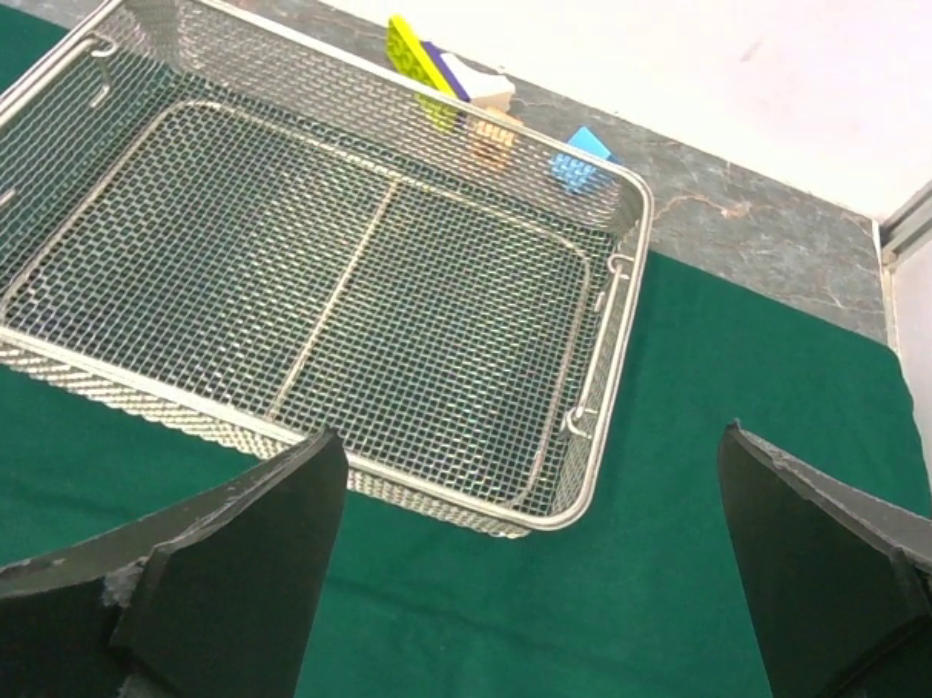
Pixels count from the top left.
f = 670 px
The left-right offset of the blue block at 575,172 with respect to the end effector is 2.7 centimetres right.
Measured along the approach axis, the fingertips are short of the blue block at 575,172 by 30.7 centimetres.
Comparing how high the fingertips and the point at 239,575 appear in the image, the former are higher.
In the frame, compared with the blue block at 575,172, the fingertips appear lower.
